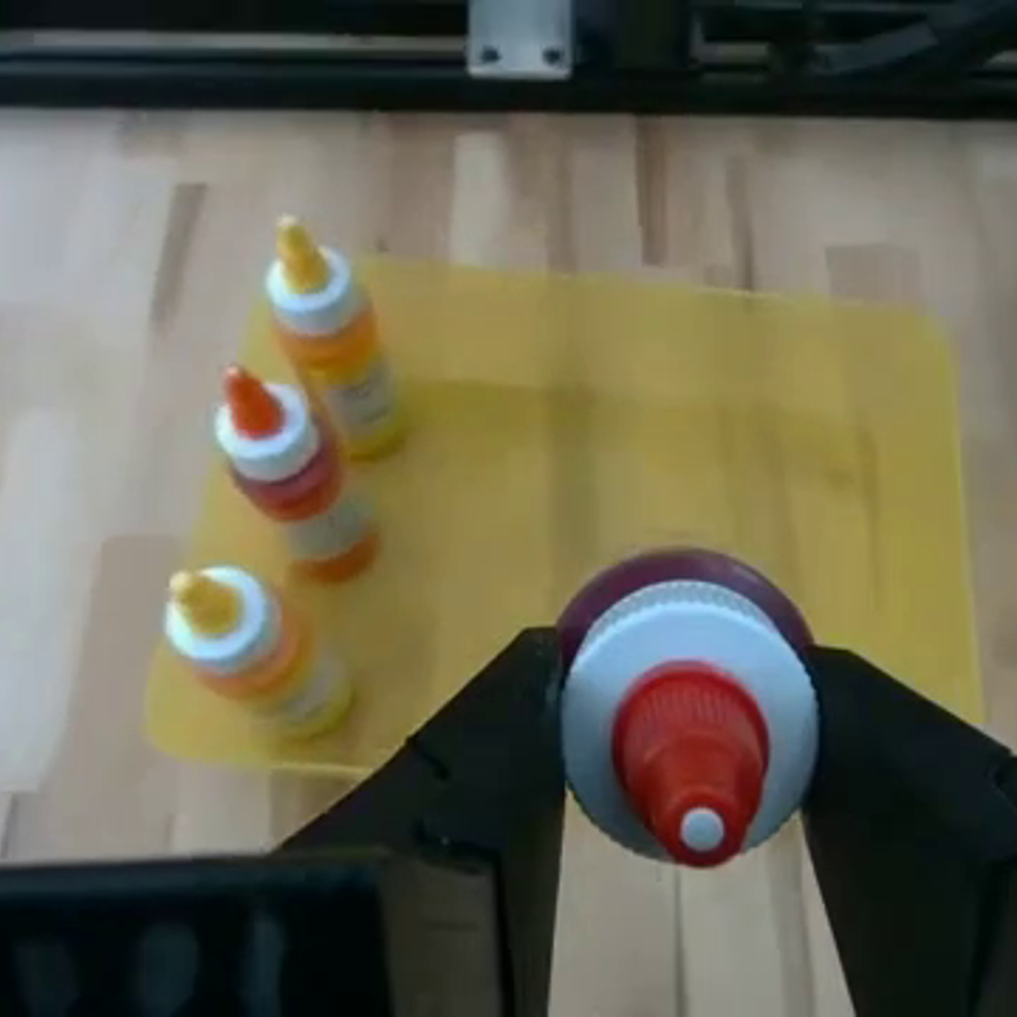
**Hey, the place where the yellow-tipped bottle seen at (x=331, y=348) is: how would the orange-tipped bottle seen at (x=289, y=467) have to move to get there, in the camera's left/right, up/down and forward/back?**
right 0.4 cm, up 4.1 cm, forward 3.0 cm

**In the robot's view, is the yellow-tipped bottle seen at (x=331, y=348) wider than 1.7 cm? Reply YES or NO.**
YES

